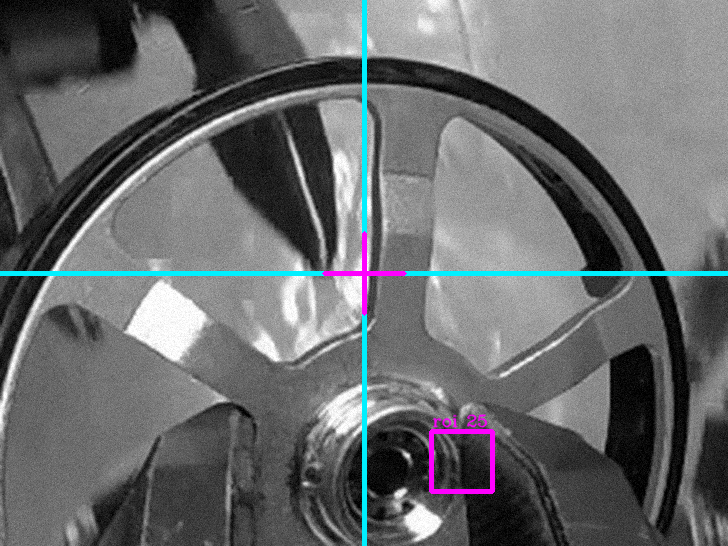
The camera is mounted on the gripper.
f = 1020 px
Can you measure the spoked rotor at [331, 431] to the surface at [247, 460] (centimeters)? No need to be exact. About 2 cm.
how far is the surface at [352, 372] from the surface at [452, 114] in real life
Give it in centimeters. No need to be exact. About 3 cm.
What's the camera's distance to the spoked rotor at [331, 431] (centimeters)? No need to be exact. About 10 cm.
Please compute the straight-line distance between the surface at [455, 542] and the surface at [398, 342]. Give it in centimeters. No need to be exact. About 2 cm.
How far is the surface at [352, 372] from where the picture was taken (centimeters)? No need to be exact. About 11 cm.
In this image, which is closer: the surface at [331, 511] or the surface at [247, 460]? The surface at [247, 460].
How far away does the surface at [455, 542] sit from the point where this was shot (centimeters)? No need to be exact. About 11 cm.
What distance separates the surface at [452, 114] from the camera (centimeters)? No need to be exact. About 11 cm.
